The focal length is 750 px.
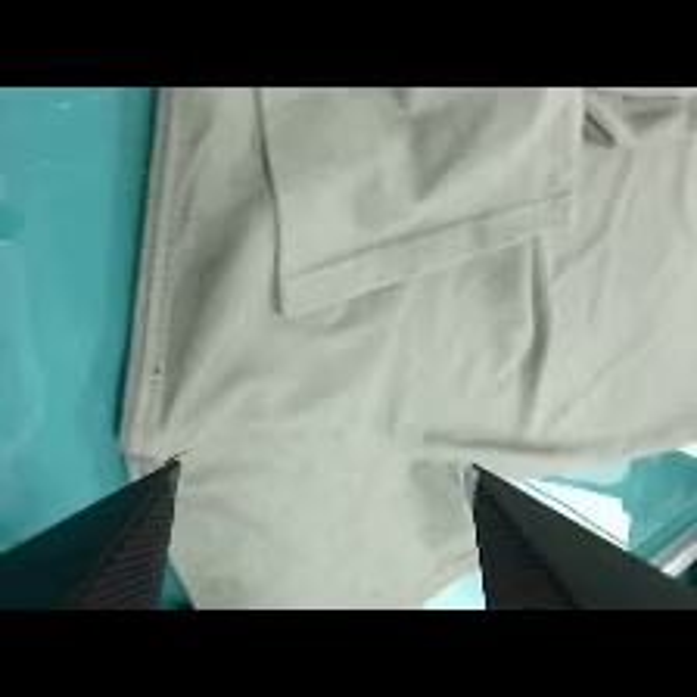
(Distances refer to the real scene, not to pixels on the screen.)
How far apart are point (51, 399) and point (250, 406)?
0.296 feet

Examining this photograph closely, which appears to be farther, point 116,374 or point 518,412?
point 518,412

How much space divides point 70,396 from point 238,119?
0.126 m

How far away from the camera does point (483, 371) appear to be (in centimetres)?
43.2

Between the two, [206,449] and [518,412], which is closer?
[206,449]

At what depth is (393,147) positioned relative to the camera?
34.0 centimetres

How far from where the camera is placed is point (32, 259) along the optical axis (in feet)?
0.868

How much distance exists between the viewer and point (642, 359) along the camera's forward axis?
20.96 inches

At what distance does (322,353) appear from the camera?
1.170 feet

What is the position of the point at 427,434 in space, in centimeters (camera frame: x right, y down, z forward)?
(5.8, 4.1, 42.1)

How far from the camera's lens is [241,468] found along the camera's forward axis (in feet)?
1.150

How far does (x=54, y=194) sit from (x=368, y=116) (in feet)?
0.457

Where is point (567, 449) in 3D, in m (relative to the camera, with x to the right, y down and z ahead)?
(0.167, 0.061, 0.513)

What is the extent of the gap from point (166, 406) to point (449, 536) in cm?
22.8

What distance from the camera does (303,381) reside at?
0.356 metres

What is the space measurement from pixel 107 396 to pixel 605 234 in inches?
12.50

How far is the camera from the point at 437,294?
1.273 ft

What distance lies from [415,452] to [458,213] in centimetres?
13.5

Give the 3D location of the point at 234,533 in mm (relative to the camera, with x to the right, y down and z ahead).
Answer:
(-43, 84, 361)

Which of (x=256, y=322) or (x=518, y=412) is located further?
(x=518, y=412)

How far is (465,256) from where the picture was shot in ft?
1.283
